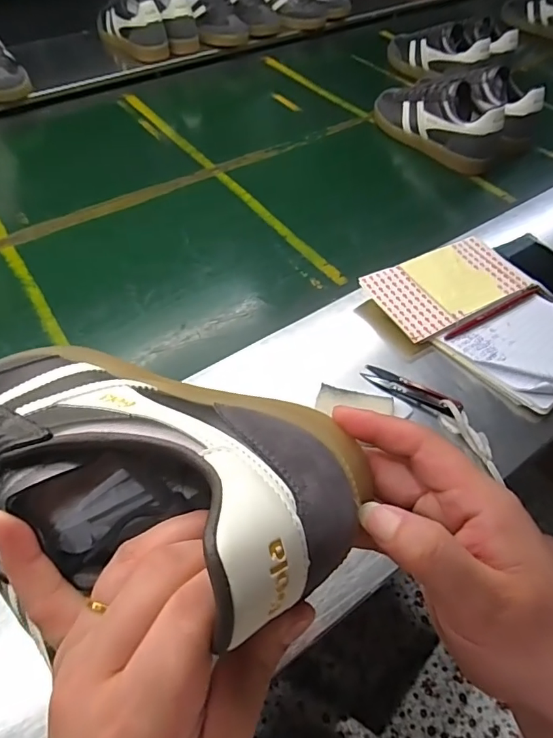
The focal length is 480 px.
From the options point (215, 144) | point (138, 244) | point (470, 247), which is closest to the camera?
point (470, 247)

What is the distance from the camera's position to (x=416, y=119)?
2.730 ft

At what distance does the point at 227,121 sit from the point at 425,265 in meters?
0.79

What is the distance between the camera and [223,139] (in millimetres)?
1173

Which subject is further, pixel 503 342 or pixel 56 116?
pixel 56 116

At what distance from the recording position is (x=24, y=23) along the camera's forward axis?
3.502 ft

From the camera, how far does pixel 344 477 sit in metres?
0.19

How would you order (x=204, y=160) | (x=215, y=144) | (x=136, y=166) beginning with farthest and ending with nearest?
(x=215, y=144)
(x=136, y=166)
(x=204, y=160)

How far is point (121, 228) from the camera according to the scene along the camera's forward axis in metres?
0.70

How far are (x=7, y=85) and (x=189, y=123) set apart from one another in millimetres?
405

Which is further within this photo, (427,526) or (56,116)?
(56,116)

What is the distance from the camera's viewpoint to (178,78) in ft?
3.59

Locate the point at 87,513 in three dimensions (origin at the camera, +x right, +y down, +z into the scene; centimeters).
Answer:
(-7.9, 6.0, 20.2)

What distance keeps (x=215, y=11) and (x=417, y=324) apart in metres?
0.95

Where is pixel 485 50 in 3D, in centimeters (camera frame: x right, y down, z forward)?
(39.9, -60.9, 92.1)

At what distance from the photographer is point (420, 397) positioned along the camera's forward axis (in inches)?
19.08

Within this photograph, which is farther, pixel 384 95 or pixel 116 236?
pixel 384 95

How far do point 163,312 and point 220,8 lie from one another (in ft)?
2.83

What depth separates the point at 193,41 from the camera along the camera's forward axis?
1.04 m

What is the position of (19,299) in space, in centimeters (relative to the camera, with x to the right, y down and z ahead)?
(-32.1, -8.7, 60.2)

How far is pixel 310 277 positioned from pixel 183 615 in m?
0.55

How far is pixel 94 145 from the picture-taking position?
1.03 meters

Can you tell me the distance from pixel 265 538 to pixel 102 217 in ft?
2.25
